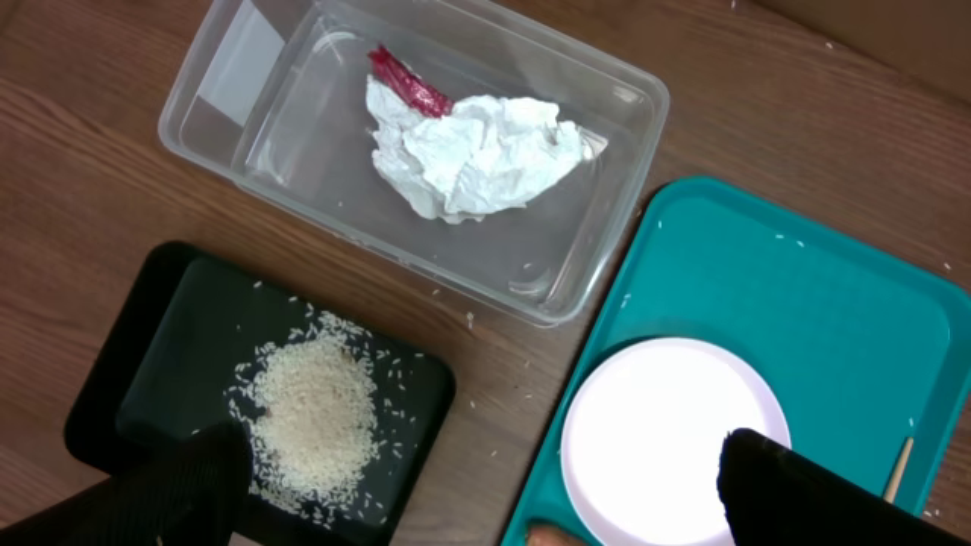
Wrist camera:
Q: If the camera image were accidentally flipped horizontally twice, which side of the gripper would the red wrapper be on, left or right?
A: left
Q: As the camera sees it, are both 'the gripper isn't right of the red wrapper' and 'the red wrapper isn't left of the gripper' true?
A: no
